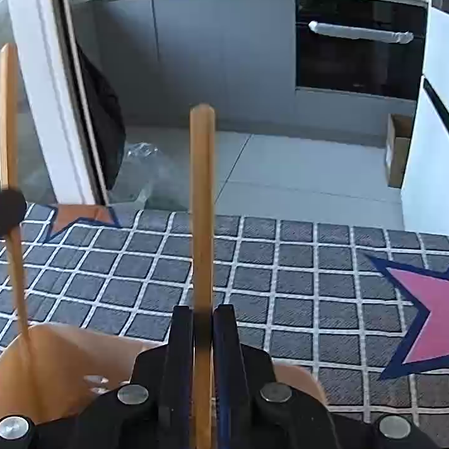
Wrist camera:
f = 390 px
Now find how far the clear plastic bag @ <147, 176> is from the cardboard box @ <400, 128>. 1077 mm
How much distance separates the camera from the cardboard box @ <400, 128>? 1404 mm
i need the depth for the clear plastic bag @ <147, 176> 975 mm
